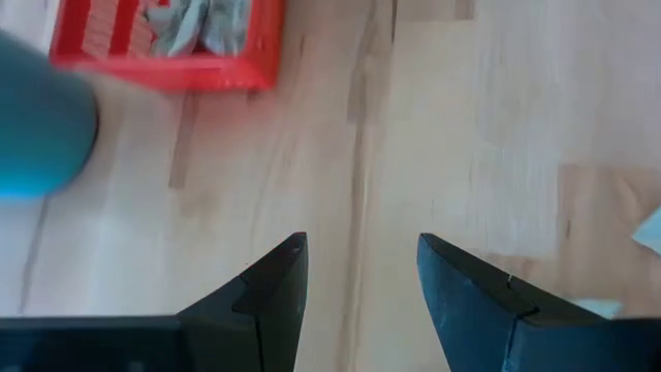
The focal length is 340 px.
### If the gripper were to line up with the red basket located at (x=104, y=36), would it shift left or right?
My answer: left.

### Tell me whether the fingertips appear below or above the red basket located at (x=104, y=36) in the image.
The fingertips appear below the red basket located at (x=104, y=36) in the image.

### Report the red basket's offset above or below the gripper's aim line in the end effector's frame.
About 2.9 in up.

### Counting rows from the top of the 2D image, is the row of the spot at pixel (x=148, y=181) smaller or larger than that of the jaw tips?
The row number is smaller for the spot at pixel (x=148, y=181).

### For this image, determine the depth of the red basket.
7.5 in.

